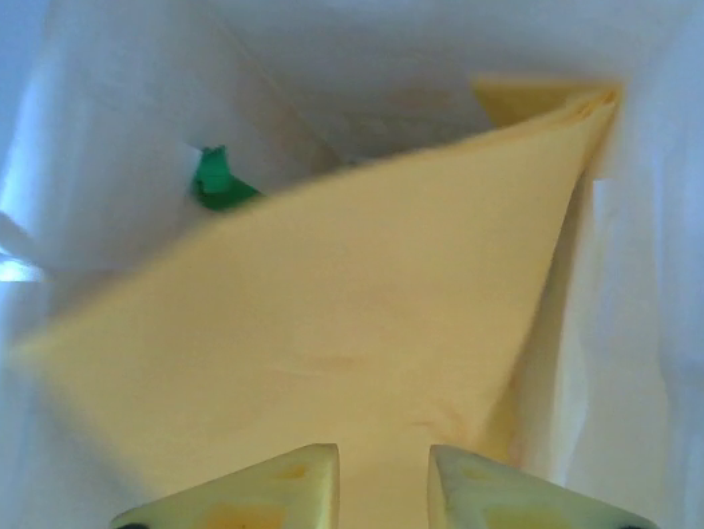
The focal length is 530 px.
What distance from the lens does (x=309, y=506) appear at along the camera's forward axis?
0.069 m

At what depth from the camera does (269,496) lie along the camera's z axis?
0.072 metres

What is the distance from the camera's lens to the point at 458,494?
0.232 ft

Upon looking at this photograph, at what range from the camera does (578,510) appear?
6.6 cm

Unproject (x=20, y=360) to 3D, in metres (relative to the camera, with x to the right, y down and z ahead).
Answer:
(-0.066, 0.019, 0.107)

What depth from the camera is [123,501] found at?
0.130 meters

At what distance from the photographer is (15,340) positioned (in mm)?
106

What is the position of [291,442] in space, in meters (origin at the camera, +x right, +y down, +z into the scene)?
(-0.017, 0.049, 0.144)

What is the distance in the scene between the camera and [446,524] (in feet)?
0.232

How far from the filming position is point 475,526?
63 millimetres

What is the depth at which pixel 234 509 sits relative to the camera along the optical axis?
0.232 ft
